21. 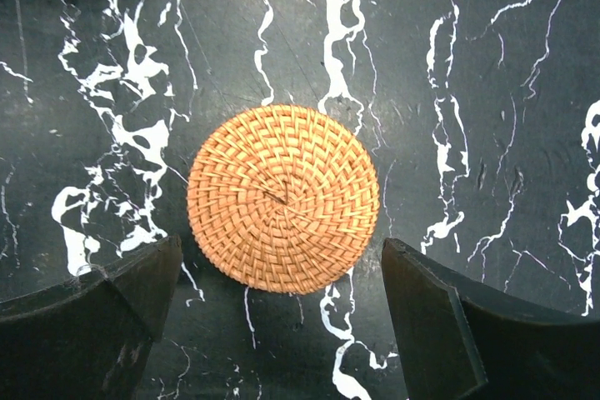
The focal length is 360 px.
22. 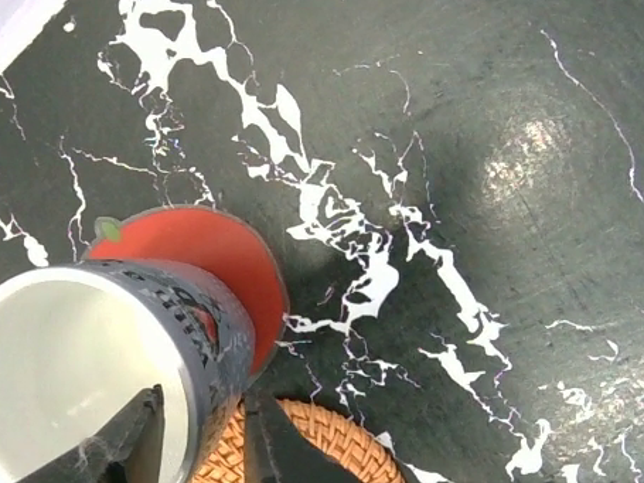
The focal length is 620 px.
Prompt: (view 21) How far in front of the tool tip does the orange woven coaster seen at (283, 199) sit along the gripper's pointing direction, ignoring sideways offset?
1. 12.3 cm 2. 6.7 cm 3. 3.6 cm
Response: 3.

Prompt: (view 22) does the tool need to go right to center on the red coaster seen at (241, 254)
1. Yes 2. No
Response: 1.

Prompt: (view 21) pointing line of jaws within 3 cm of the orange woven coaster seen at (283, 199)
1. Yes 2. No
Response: 1.

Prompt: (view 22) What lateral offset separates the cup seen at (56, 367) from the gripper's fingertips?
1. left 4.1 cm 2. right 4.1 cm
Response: 1.

